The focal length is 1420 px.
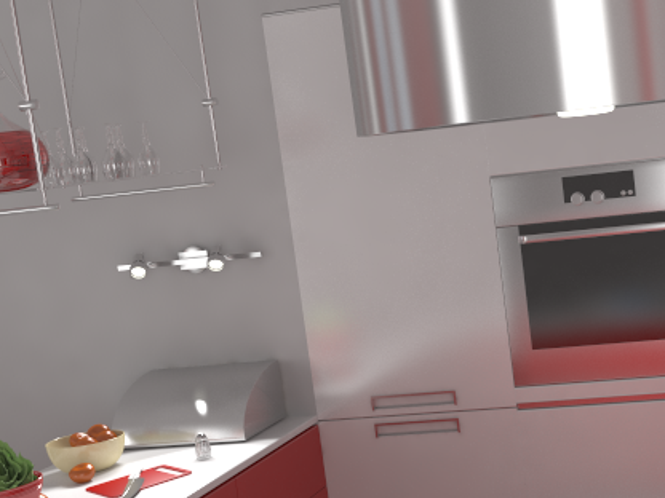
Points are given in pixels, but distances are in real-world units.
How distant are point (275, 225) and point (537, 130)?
82cm

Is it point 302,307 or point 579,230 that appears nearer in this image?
point 579,230

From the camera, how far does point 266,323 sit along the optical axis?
419 centimetres

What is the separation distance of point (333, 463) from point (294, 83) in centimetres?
110

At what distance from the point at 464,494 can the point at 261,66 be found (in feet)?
4.42

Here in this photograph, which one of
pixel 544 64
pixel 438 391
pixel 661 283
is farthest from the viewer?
pixel 438 391

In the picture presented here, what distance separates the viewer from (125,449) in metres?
4.05

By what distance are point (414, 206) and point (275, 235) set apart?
43 centimetres

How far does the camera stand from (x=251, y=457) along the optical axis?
371 cm

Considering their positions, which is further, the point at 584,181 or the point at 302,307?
the point at 302,307

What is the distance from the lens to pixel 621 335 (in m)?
3.84

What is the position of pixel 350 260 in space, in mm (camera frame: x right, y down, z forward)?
(55, 35, 4077)

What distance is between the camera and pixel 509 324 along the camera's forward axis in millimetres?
3943

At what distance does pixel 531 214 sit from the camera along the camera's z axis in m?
3.89

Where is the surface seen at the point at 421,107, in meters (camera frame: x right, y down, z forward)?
(0.11, -0.17, 1.77)

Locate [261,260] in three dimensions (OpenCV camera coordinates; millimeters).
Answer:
(-201, 37, 4171)

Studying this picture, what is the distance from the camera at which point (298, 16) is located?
4.05 meters

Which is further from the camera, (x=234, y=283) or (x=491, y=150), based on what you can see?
(x=234, y=283)

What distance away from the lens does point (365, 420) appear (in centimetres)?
412

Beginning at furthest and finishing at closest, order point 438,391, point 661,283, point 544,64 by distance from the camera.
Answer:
point 438,391, point 661,283, point 544,64

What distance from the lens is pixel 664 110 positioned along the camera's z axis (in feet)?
12.2

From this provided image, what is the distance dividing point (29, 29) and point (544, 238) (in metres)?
1.64

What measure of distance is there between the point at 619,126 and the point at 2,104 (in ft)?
6.04
